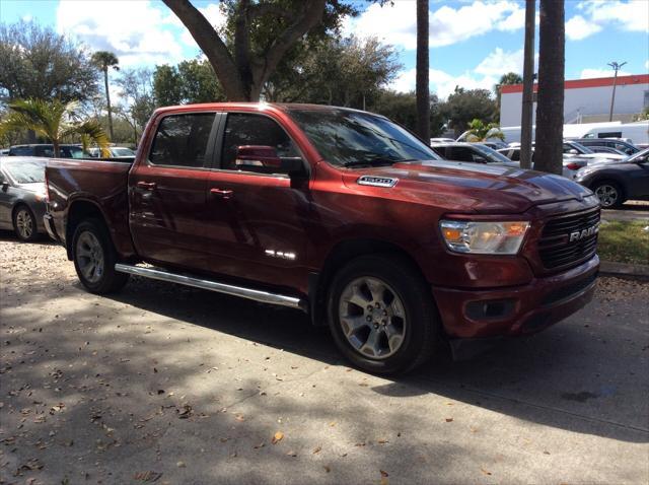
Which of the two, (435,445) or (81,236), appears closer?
(435,445)

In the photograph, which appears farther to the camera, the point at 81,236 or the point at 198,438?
the point at 81,236

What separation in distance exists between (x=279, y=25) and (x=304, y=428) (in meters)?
12.2

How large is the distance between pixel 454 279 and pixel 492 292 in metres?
0.24

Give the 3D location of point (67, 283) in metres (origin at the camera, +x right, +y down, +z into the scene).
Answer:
(-3.16, 0.50, 7.18)

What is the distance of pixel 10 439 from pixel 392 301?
8.20ft

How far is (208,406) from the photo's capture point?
3807 mm

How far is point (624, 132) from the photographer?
34938mm

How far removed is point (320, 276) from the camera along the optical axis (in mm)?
4363

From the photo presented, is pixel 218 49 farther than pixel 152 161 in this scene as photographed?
Yes

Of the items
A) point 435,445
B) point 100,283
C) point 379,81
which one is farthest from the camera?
point 379,81

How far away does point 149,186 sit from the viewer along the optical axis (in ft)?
18.1

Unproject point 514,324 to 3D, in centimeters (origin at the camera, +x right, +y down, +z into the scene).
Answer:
(120, 52, 369)

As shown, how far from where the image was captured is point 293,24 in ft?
37.1

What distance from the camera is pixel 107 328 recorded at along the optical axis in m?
5.43

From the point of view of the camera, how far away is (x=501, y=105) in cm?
6606

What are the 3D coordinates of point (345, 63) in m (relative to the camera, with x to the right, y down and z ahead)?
(1.26, -10.88, 35.53)

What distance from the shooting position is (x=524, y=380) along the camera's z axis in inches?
162

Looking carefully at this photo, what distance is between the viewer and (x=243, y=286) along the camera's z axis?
4961mm

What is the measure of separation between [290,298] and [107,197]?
2621 millimetres

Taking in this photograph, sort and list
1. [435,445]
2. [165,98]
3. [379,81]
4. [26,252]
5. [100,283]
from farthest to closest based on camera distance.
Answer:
[165,98], [379,81], [26,252], [100,283], [435,445]

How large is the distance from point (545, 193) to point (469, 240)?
2.38 feet

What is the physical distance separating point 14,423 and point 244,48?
8345mm
